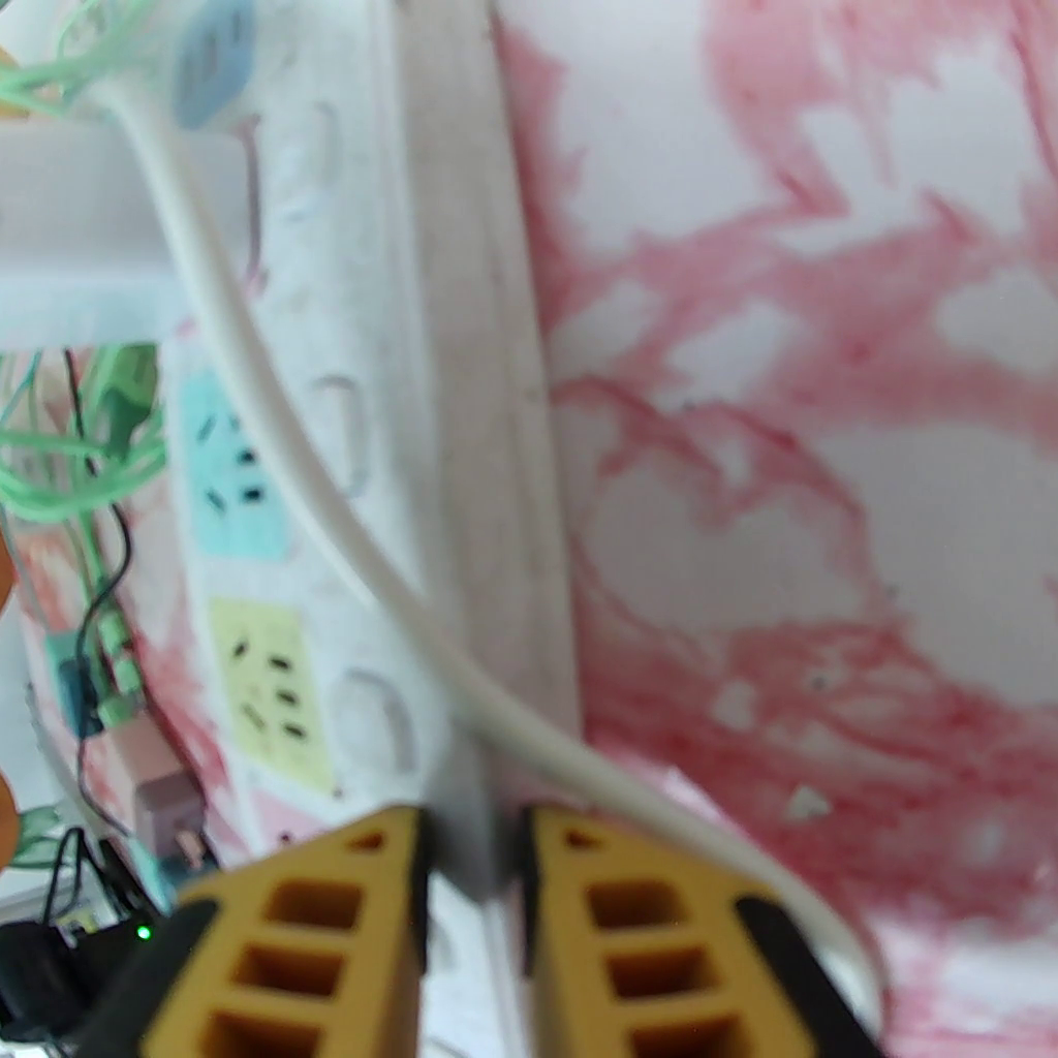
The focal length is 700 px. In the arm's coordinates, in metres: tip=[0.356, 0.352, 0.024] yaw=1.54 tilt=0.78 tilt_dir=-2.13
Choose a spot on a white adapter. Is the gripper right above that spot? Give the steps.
White adapter: at (54, 248)
Spot straight below the gripper: (495, 842)
Gap right in the picture ≈ -0.044 m
Gap up in the picture ≈ 0.086 m
Picture right, in the arm's axes = (cos(yaw), sin(yaw)) = (cos(1.54), sin(1.54)) = (0.031, 1.000)
Picture up, in the arm's axes = (-sin(yaw), cos(yaw)) = (-1.000, 0.031)
Move = gap right × picture right + gap up × picture up = -0.044 × (0.031, 1.000) + 0.086 × (-1.000, 0.031) = (-0.087, -0.041) m
New position = tip + move = (0.356, 0.352) + (-0.087, -0.041) = (0.269, 0.311) m
Length of the move = √((-0.087)² + (-0.041)²) = 0.096 m
Lined up (within 0.02 m)? 0.096 ≥ 0.02, so no
